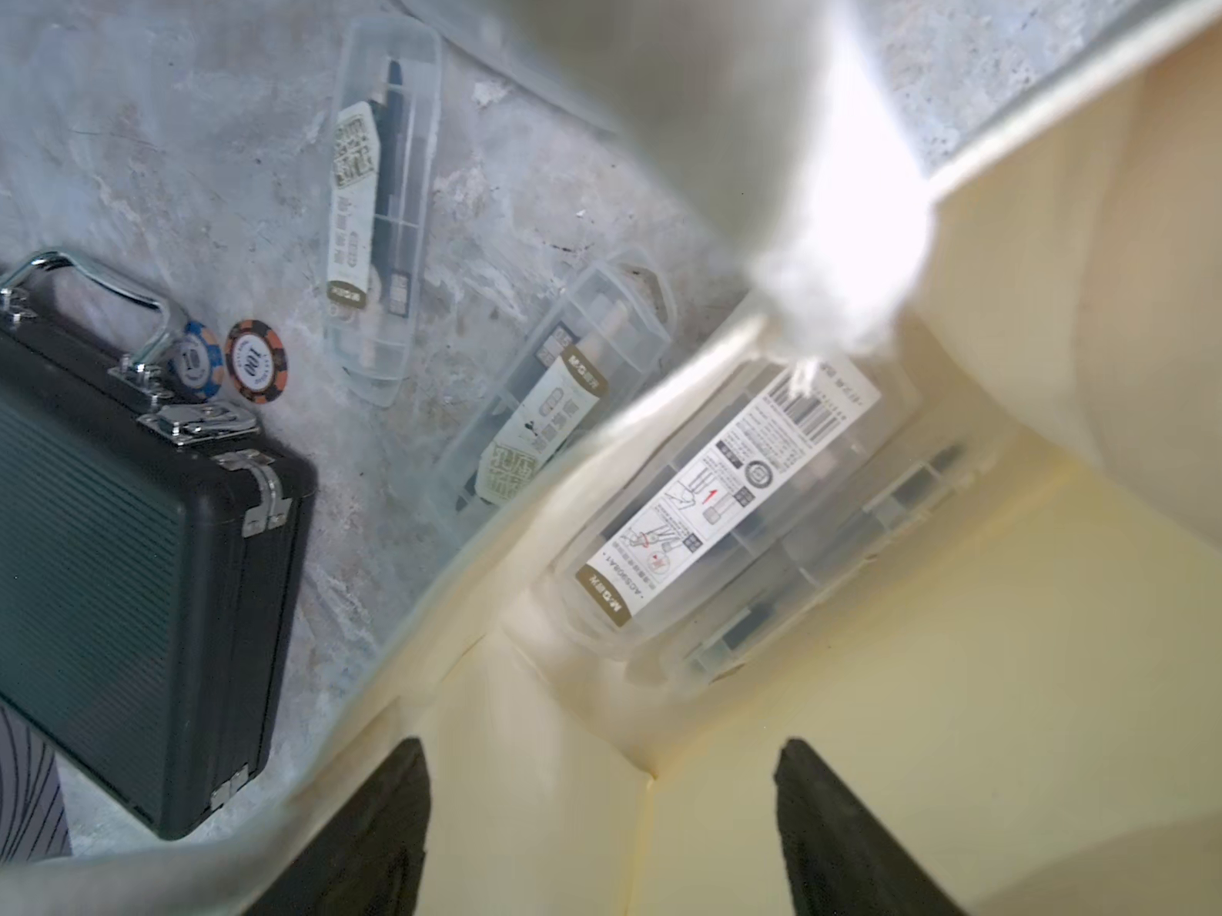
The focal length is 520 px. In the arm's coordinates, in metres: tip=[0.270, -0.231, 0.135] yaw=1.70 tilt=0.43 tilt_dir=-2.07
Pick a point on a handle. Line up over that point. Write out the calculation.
Handle: at (140, 366)
Where the gripper would land: (698, 550)
Gap right in the image ≈ -0.282 m
Gap up in the image ≈ 0.059 m
Image right, in the arm's axes = (cos(yaw), sin(yaw)) = (cos(1.70), sin(1.70)) = (-0.129, 0.992)
Image up, in the arm's axes = (-sin(yaw), cos(yaw)) = (-0.992, -0.129)
Move = gap right * image right + gap up * image up = -0.282 * (-0.129, 0.992) + 0.059 * (-0.992, -0.129) = (-0.022, -0.287) m
Goal = tip + move = (0.270, -0.231) + (-0.022, -0.287) = (0.248, -0.518) m
Length of the move = sqrt((-0.022)^2 + (-0.287)^2) = 0.288 m
Lined up to begin with (within 0.02 m)? 0.288 >= 0.02, so no
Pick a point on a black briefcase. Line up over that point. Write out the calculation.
Black briefcase: at (88, 513)
Where the gripper would land: (698, 550)
Gap right in the image ≈ -0.279 m
Gap up in the image ≈ -0.004 m
Image right, in the arm's axes = (cos(yaw), sin(yaw)) = (cos(1.70), sin(1.70)) = (-0.129, 0.992)
Image up, in the arm's axes = (-sin(yaw), cos(yaw)) = (-0.992, -0.129)
Move = gap right * image right + gap up * image up = -0.279 * (-0.129, 0.992) + (-0.004) * (-0.992, -0.129) = (0.040, -0.276) m
Goal = tip + move = (0.270, -0.231) + (0.040, -0.276) = (0.310, -0.507) m
Length of the move = sqrt(0.040^2 + (-0.276)^2) = 0.279 m
Lined up to begin with (within 0.02 m)? 0.279 >= 0.02, so no
